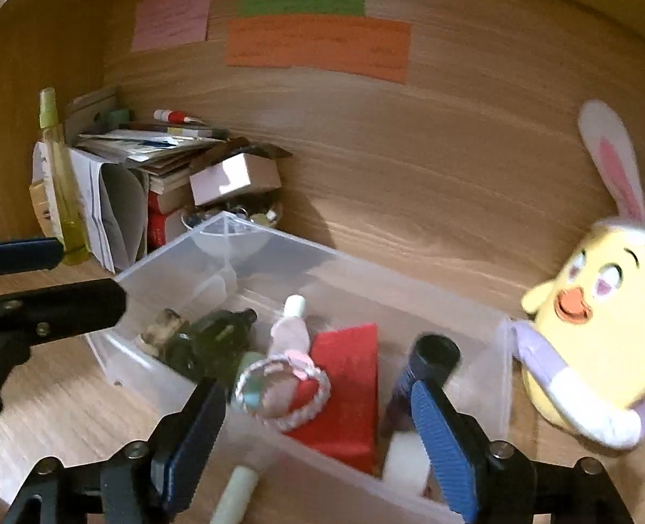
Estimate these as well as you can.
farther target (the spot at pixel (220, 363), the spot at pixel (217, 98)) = the spot at pixel (217, 98)
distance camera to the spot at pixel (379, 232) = 360mm
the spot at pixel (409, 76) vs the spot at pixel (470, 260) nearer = the spot at pixel (409, 76)
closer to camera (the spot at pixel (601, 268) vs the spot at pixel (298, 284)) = the spot at pixel (601, 268)
